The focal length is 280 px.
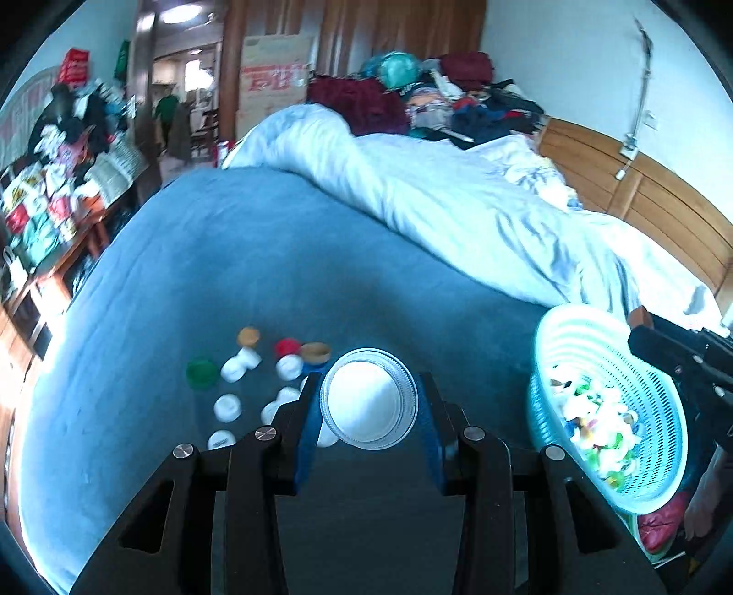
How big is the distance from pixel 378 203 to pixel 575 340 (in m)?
0.535

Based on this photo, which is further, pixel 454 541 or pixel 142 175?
pixel 142 175

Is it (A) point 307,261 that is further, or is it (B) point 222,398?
(A) point 307,261

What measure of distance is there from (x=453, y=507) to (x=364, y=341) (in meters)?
0.253

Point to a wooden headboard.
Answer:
(640, 202)

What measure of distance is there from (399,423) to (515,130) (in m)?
1.747

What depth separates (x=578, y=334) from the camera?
1.257 ft

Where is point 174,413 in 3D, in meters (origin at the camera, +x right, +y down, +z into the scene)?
(-0.230, 0.122, 0.263)

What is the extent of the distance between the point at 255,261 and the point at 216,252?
0.325 ft

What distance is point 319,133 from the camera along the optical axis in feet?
2.606

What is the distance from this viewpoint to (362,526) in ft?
0.694

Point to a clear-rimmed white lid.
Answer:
(369, 402)

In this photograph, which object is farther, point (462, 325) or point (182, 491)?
point (462, 325)

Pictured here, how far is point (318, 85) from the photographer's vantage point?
3.926ft

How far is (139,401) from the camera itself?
0.260 metres

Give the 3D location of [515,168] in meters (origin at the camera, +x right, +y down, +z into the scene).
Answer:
(0.697, -0.670, 1.067)

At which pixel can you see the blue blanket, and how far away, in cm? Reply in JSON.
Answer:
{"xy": [257, 273], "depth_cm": 48.6}

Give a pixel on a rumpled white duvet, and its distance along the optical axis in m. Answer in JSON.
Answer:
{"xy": [457, 210], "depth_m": 0.670}

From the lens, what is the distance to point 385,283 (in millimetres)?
523

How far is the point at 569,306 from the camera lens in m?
0.362

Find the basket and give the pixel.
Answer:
[640, 402]

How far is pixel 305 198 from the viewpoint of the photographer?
788 millimetres
